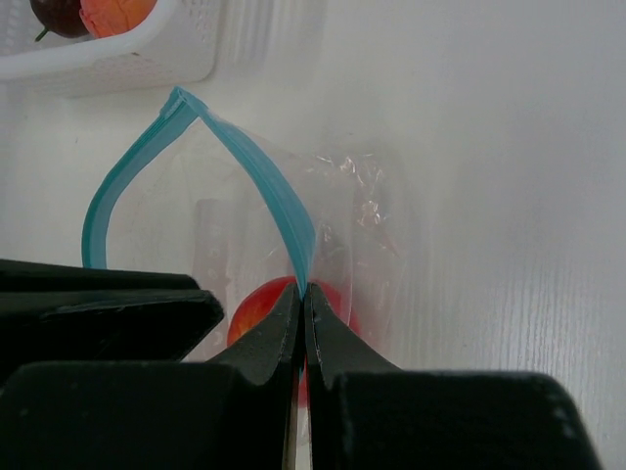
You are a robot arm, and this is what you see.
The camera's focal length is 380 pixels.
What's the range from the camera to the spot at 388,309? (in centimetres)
27
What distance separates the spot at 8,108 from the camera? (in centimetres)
43
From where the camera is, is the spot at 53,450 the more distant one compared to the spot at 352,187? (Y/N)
N.
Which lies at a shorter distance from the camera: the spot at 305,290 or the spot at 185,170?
spot at 305,290
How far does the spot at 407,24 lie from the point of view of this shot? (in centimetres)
30
